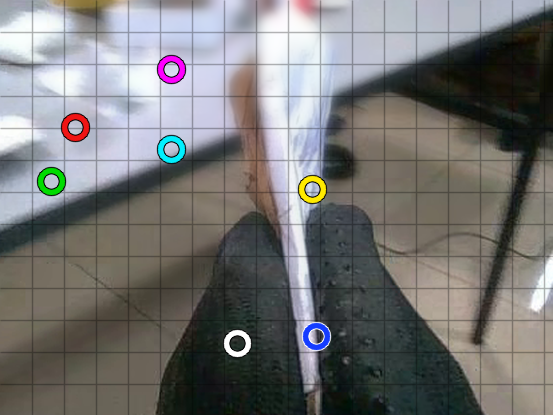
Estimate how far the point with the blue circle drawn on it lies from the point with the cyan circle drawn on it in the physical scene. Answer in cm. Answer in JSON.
{"value_cm": 28.3}
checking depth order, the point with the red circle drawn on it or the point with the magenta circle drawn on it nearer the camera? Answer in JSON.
{"value": "point with the red circle drawn on it"}
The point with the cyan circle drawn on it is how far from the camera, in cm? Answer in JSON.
{"value_cm": 33.6}
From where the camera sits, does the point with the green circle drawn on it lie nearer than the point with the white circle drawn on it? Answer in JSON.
{"value": false}
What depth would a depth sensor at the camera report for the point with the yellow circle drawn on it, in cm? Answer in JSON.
{"value_cm": 8.9}
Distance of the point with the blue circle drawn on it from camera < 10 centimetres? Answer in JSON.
{"value": true}
